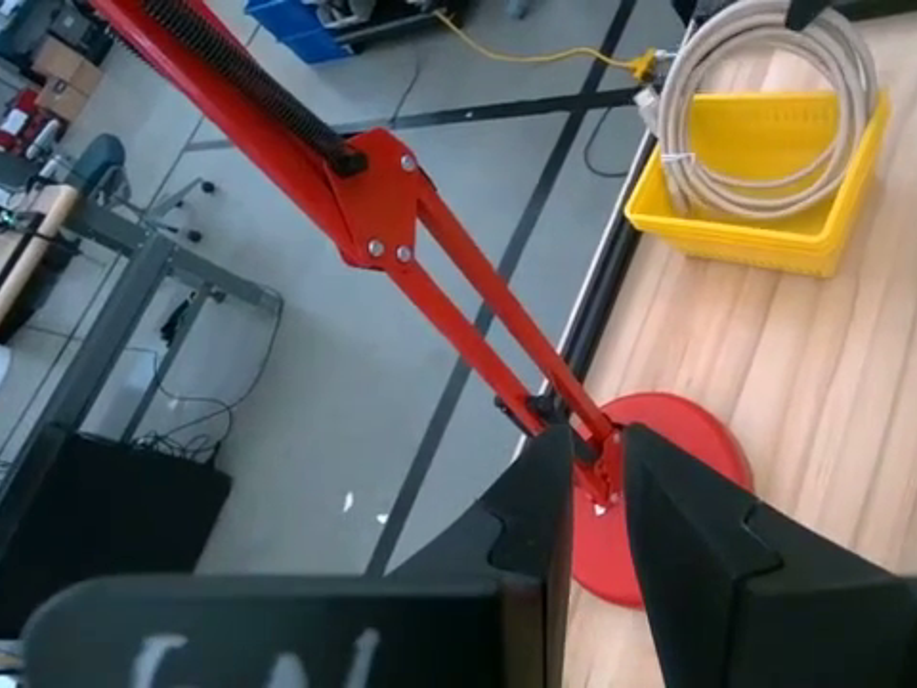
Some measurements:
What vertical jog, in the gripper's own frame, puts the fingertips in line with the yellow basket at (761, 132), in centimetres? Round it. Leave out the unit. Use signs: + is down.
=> -5
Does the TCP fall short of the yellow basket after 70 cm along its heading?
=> Nope.
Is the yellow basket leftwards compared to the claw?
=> Nope.
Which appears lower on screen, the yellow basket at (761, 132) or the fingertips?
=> The fingertips.
